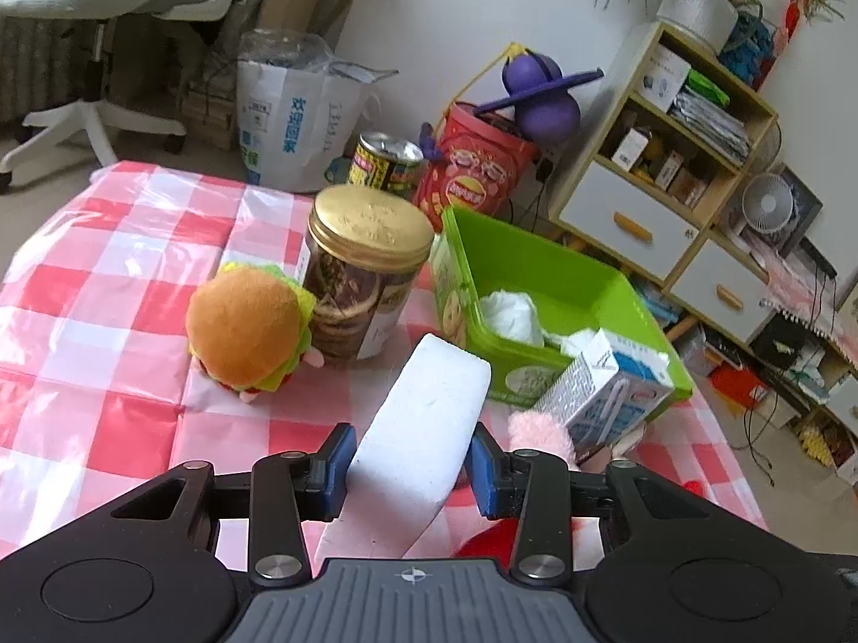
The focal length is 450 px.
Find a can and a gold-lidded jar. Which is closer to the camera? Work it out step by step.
Can: at (384, 163), depth: about 32.2 cm
Gold-lidded jar: at (366, 282), depth: about 27.3 cm
Comparison: 27.3 < 32.2
Closer: gold-lidded jar
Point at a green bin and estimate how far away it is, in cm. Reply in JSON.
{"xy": [569, 288], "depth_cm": 52.2}
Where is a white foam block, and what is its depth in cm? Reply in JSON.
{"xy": [420, 425], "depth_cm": 13.4}
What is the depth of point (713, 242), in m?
0.993
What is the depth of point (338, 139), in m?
1.092
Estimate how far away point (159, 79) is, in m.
1.302
